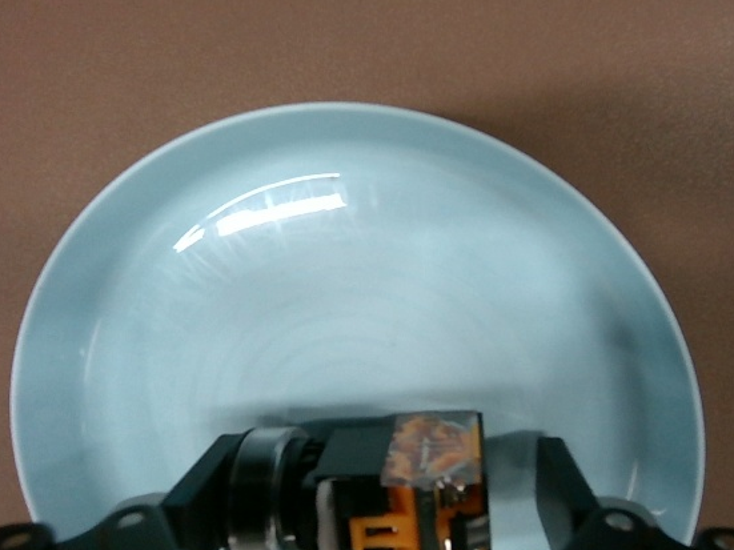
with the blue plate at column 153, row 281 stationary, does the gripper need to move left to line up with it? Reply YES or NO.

YES

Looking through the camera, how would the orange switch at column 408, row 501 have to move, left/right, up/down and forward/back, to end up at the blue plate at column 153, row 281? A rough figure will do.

0.07 meters to the left, 0.05 meters up, 0.03 meters forward

